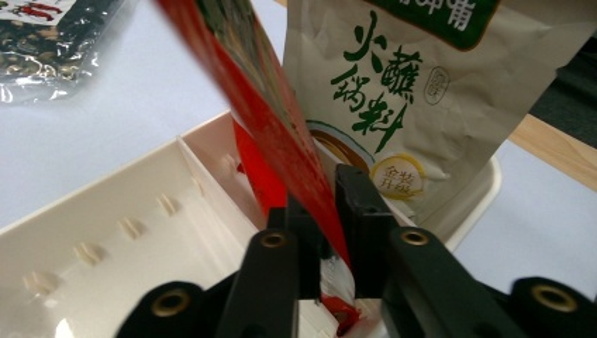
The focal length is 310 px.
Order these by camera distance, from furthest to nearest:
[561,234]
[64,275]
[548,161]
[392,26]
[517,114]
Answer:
1. [548,161]
2. [561,234]
3. [64,275]
4. [392,26]
5. [517,114]

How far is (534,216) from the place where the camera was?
0.224 meters

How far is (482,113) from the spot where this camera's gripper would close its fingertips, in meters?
0.066

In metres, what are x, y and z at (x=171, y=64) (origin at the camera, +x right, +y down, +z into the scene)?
(-0.125, -0.103, 0.300)

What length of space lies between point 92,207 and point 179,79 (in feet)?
0.533

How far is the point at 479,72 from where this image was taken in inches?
4.26

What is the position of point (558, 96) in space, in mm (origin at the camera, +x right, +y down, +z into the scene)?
(1142, -319, 1334)

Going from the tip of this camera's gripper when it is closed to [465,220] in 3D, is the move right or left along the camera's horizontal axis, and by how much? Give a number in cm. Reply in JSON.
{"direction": "right", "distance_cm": 5.3}

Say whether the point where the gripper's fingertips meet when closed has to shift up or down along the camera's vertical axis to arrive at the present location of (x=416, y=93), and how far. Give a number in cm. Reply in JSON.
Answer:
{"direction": "up", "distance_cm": 4.0}

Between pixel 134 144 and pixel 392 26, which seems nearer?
pixel 392 26

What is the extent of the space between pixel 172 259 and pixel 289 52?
0.144m

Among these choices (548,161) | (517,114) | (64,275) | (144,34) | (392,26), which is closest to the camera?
(517,114)

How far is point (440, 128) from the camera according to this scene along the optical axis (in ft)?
0.433

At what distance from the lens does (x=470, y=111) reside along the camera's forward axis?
0.385ft

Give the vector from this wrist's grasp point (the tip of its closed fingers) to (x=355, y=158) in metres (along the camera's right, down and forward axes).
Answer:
(0.023, -0.012, 0.058)

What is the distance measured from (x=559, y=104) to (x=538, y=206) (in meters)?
1.460

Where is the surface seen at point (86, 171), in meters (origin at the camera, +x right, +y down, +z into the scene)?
(-0.157, 0.002, 0.226)

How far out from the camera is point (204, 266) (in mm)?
187

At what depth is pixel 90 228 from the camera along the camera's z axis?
0.171 meters

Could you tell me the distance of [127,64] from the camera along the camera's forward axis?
297mm

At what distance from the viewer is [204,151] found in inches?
7.66

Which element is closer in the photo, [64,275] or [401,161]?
[401,161]

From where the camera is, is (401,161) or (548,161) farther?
(548,161)

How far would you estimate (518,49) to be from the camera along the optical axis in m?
0.095

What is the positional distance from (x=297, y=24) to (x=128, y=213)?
0.148 m

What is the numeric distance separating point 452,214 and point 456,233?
0.032 metres

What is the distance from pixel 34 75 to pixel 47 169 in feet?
0.331
